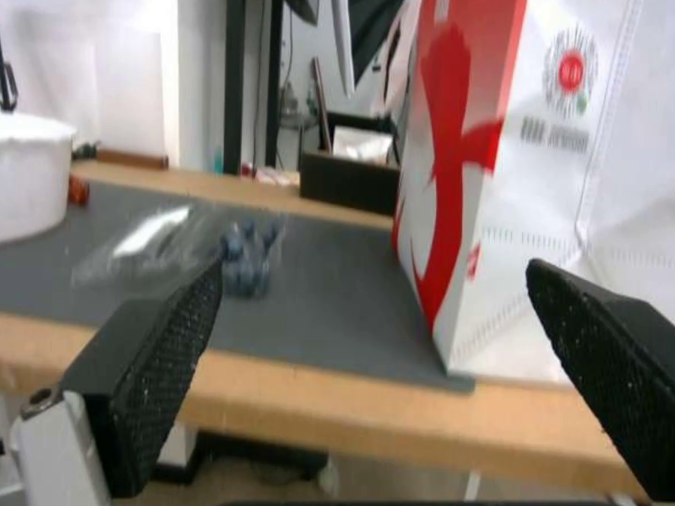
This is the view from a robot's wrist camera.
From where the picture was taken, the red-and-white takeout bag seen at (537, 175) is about 10in away.
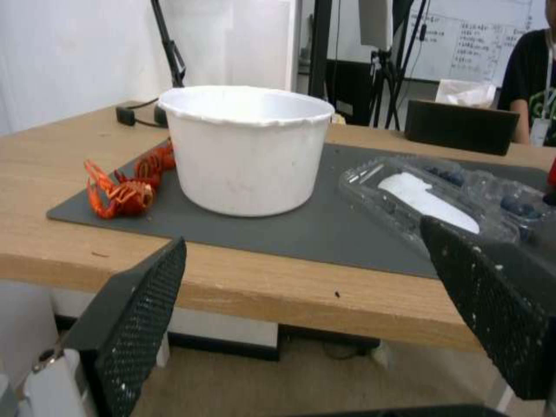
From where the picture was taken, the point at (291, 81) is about 31in away.
